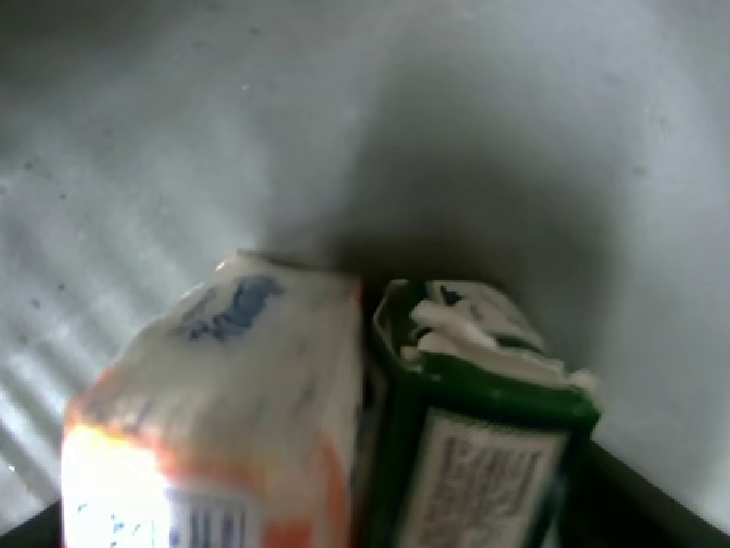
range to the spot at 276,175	3.5 in
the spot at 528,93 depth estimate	3.2 in
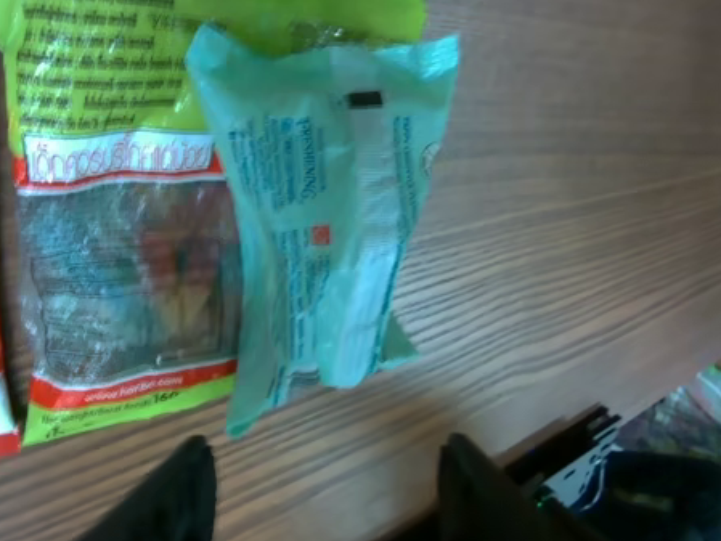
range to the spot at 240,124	5.0 in
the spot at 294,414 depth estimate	9.9 in
